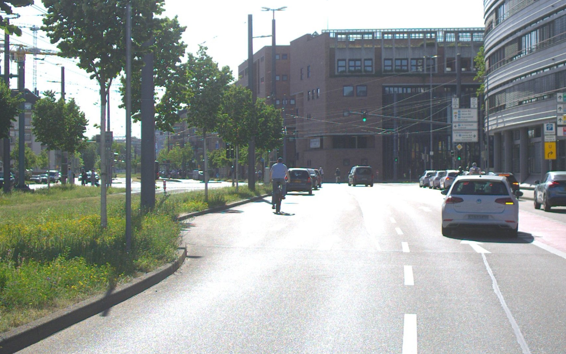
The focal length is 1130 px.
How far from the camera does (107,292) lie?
1182 centimetres

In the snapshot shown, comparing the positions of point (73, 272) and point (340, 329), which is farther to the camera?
point (73, 272)

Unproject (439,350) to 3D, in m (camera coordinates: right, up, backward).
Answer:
(1.29, -1.42, -9.33)

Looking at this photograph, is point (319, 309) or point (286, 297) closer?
point (319, 309)

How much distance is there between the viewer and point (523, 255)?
2036 centimetres

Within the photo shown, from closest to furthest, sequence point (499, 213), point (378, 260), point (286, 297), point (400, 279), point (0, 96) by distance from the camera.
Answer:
point (286, 297)
point (400, 279)
point (378, 260)
point (499, 213)
point (0, 96)

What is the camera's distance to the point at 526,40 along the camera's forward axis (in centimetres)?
7984

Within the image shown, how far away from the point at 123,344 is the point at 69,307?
1.41 metres

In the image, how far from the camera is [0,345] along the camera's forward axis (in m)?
8.38

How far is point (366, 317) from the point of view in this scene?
1138 cm

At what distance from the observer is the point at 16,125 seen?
190 feet

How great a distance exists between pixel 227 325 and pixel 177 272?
15.2 ft

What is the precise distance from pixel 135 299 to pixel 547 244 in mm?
13356

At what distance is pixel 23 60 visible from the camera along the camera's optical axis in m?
61.5

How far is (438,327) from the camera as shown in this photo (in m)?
10.8

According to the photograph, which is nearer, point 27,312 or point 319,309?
point 27,312

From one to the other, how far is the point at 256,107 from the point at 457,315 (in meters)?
45.8

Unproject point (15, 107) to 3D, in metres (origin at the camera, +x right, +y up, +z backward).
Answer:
(-13.54, 3.49, -57.18)

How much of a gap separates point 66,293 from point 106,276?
5.19 feet

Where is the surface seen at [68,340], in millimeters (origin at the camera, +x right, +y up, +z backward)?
(-1786, -1351, -9435)

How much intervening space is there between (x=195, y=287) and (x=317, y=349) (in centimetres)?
448

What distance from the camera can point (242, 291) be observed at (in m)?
13.6

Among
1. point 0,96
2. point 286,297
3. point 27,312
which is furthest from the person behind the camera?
point 0,96
